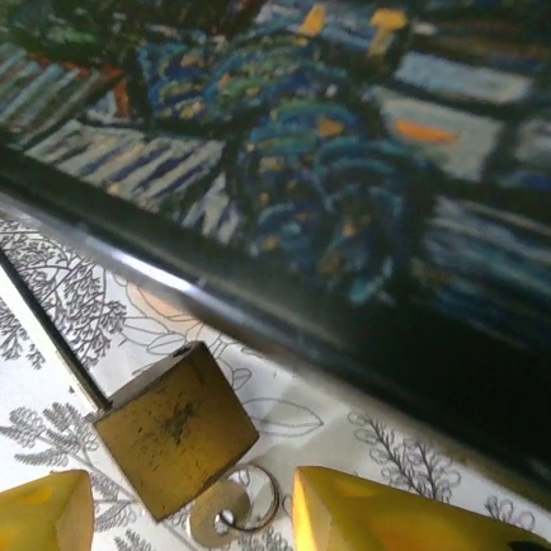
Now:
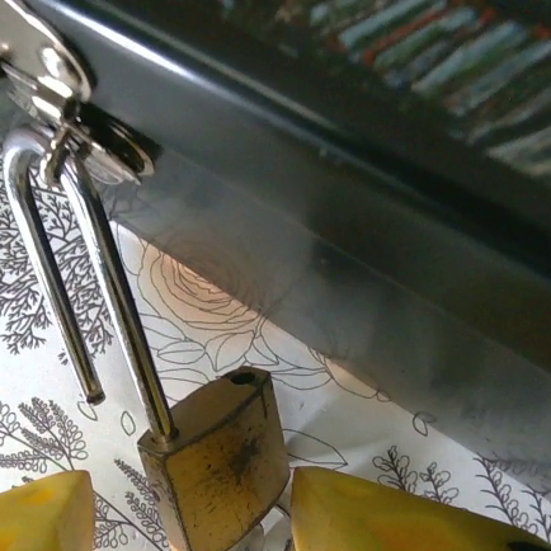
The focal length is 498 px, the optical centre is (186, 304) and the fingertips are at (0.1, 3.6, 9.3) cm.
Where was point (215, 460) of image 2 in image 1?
[145, 423]
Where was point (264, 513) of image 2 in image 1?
[222, 471]
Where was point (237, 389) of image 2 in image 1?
[172, 361]
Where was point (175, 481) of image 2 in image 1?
[111, 445]
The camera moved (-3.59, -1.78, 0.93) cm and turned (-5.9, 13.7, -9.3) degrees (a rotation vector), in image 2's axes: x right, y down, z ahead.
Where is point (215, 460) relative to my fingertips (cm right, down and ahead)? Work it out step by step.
In image 1: (145, 423)
Lens distortion: small
Without the rotation = (145, 423) rotated by (5.9, -13.7, 9.3) degrees = (7, 356)
Disparity in x = 7 - 215 = -208 px
Pixels from centre = 7 - 186 = -179 px
Depth = (focal length · move right - pixels from centre · move ahead) / disparity = (498 · (-3.59) - (-179) · 0.93) / (-208) = (-1787.82 - (-166.47)) / (-208) = -1621.35 / (-208) = 7.8 cm
Right of the camera = (x - centre x) · depth / focal length = (215 - 186) · 7.8 / 498 = 0.5 cm
Down from the camera = (y - centre y) · depth / focal length = (460 - 304) · 7.8 / 498 = 2.4 cm
Offset = (right, down, depth) - fingertips = (0.5, 2.4, 7.8) - (0.1, 3.6, 9.3) = (0.4, -1.2, -1.5) cm
Would closing now pinch that exact spot? maybe
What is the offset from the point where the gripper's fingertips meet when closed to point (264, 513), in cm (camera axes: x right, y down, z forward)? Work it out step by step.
In image 1: (222, 471)
Lens distortion: small
Without the rotation = (222, 471) rotated by (5.9, -13.7, 9.3) degrees = (80, 412)
Disparity in x = 80 - 264 = -184 px
Pixels from centre = 80 - 186 = -106 px
Depth = (focal length · move right - pixels from centre · move ahead) / disparity = (498 · (-3.59) - (-106) · 0.93) / (-184) = (-1787.82 - (-98.58)) / (-184) = -1689.24 / (-184) = 9.2 cm
Right of the camera = (x - centre x) · depth / focal length = (264 - 186) · 9.2 / 498 = 1.4 cm
Down from the camera = (y - centre y) · depth / focal length = (513 - 304) · 9.2 / 498 = 3.9 cm
Offset = (right, down, depth) - fingertips = (1.4, 3.9, 9.2) - (0.1, 3.6, 9.3) = (1.3, 0.3, -0.1) cm
Would closing now pinch that exact spot? yes
